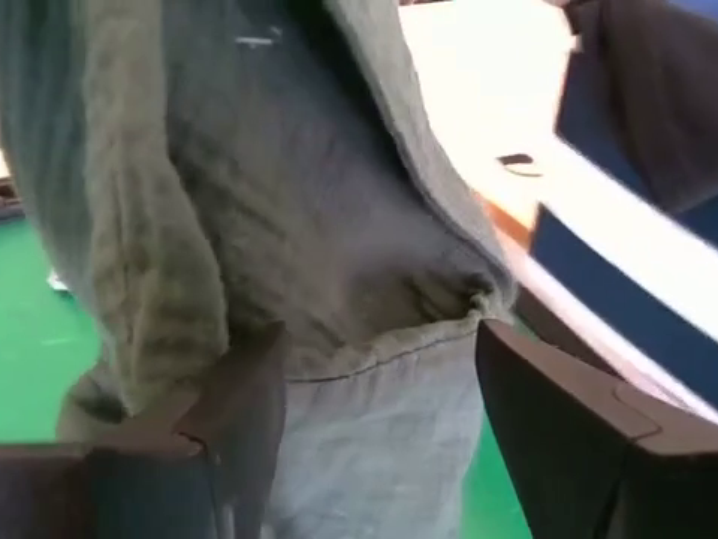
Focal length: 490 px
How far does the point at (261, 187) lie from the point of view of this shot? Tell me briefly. 4.6 inches, roughly.
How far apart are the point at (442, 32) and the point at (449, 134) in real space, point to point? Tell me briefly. About 18.3 inches apart.
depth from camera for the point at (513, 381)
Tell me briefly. 3.5 inches, roughly.
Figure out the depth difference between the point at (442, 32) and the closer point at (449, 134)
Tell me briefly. by 13.3 inches
